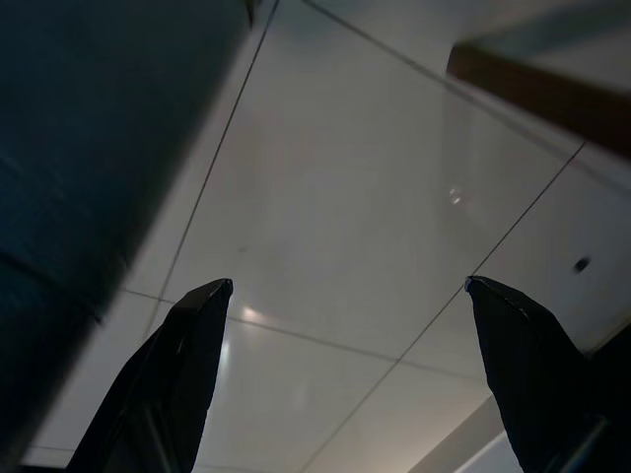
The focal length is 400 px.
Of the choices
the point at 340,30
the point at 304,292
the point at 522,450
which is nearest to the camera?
the point at 522,450

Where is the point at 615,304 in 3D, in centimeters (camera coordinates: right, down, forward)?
(71.0, 17.4, 93.9)

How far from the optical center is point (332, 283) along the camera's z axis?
84.5cm

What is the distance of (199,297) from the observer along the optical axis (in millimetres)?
98

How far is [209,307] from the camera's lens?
0.10 meters

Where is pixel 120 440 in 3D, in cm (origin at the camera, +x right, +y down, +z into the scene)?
(-3.1, 3.3, 6.3)

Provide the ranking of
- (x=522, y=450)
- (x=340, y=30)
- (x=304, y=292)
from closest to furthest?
(x=522, y=450), (x=340, y=30), (x=304, y=292)

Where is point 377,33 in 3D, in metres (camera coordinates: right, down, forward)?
(0.091, -0.297, 0.595)

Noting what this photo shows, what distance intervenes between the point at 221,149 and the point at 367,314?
1.578ft

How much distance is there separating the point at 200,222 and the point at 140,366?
679mm

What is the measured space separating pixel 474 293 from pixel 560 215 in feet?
2.84

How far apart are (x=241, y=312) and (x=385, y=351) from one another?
1.145 feet

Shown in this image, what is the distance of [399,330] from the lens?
905mm

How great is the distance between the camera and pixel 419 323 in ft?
2.95

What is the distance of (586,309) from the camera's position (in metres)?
0.94

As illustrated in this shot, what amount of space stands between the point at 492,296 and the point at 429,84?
2.007 feet

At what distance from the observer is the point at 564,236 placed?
2.828ft

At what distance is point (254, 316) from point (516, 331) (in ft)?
2.60

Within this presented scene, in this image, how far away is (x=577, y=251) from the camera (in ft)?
2.88

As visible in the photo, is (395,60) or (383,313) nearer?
(395,60)

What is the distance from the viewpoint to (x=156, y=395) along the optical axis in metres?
0.07

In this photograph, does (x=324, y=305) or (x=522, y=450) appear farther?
(x=324, y=305)

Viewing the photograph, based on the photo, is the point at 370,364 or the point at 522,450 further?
the point at 370,364
